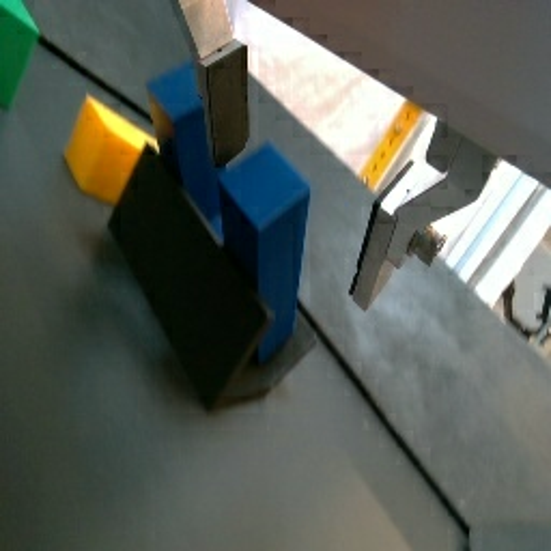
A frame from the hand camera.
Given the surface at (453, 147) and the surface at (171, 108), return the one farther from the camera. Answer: the surface at (171, 108)
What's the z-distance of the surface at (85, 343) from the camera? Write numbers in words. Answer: fourteen centimetres
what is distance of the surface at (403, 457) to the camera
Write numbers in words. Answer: thirty-two centimetres
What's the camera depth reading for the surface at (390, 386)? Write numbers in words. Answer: thirty-six centimetres
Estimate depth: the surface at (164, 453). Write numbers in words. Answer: thirteen centimetres
